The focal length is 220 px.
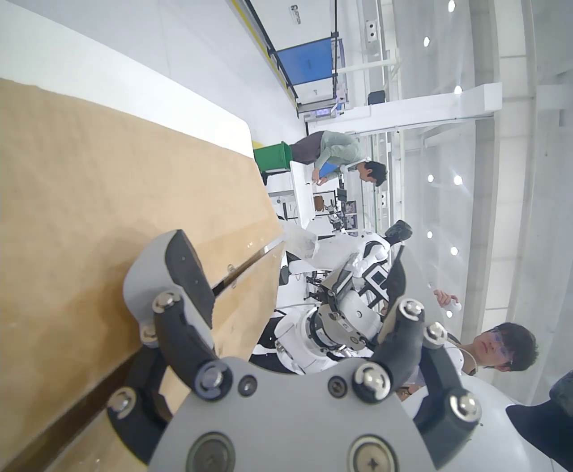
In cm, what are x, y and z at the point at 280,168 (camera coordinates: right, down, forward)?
(-10.9, -63.3, 199.1)

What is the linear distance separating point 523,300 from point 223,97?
6062mm

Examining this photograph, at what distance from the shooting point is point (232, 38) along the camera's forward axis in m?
2.10

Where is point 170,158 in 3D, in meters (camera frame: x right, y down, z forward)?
(-0.082, -0.053, 0.141)

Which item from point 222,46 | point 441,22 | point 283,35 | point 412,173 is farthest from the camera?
point 412,173

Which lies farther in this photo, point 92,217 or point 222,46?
point 222,46

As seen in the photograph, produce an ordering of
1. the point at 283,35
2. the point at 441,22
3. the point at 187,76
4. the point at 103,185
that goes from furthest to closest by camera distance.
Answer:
the point at 441,22 > the point at 283,35 > the point at 187,76 > the point at 103,185

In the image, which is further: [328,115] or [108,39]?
[328,115]

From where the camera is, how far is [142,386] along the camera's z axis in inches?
2.66

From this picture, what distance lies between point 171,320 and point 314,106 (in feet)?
20.00

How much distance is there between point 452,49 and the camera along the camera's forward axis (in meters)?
3.76

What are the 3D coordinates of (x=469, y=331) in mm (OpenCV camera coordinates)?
(4361, 2363, 5008)

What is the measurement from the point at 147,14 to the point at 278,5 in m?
2.23

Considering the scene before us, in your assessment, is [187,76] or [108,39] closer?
[108,39]

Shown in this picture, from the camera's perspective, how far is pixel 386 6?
4.10m

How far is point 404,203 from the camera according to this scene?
576.0 cm

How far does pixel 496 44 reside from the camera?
9.918 feet

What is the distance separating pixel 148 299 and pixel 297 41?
429.2cm

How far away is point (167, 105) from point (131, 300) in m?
0.40

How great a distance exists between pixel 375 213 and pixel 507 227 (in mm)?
2870

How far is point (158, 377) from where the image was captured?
0.242ft

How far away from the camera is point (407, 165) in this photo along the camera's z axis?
5520 millimetres

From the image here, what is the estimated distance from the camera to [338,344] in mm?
280
